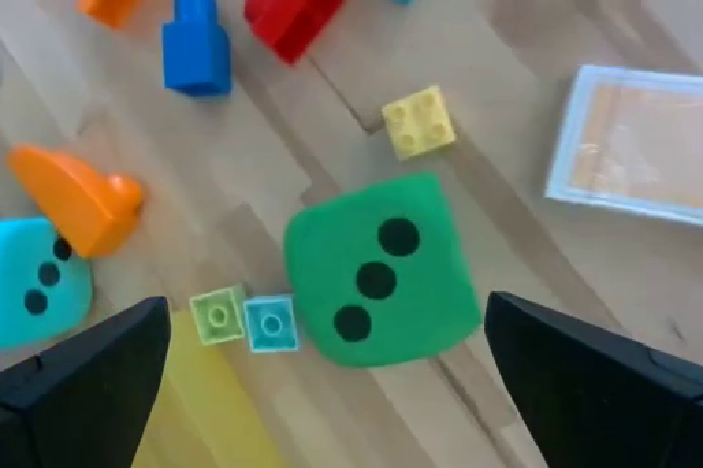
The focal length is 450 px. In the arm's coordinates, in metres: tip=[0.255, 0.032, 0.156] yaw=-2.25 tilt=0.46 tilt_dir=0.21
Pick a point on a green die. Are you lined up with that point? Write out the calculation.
Green die: at (380, 274)
Spot straight below the gripper: (393, 273)
Error right in the image: about -0.006 m
Error up in the image: about -0.001 m
Image right, in the arm's axes = (cos(yaw), sin(yaw)) = (cos(-2.25), sin(-2.25)) = (-0.628, -0.778)
Image up, in the arm's axes = (-sin(yaw), cos(yaw)) = (0.778, -0.628)
Move = error right * image right + error up * image up = -0.006 * (-0.628, -0.778) + (-0.001) * (0.778, -0.628) = (0.003, 0.005) m
Target = tip + move = (0.255, 0.032) + (0.003, 0.005) = (0.258, 0.037) m
Length of the move = sqrt(0.003^2 + 0.005^2) = 0.006 m
Lined up (within 0.02 m)? 0.006 < 0.02, so yes
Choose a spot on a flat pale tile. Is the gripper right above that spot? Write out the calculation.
Flat pale tile: at (646, 144)
Spot straight below the gripper: (393, 273)
Error right in the image: about 0.108 m
Error up in the image: about 0.059 m
Image right, in the arm's axes = (cos(yaw), sin(yaw)) = (cos(-2.25), sin(-2.25)) = (-0.628, -0.778)
Image up, in the arm's axes = (-sin(yaw), cos(yaw)) = (0.778, -0.628)
Move = error right * image right + error up * image up = 0.108 * (-0.628, -0.778) + 0.059 * (0.778, -0.628) = (-0.022, -0.121) m
Target = tip + move = (0.255, 0.032) + (-0.022, -0.121) = (0.233, -0.089) m
Length of the move = sqrt((-0.022)^2 + (-0.121)^2) = 0.123 m
Lined up (within 0.02 m)? 0.123 >= 0.02, so no
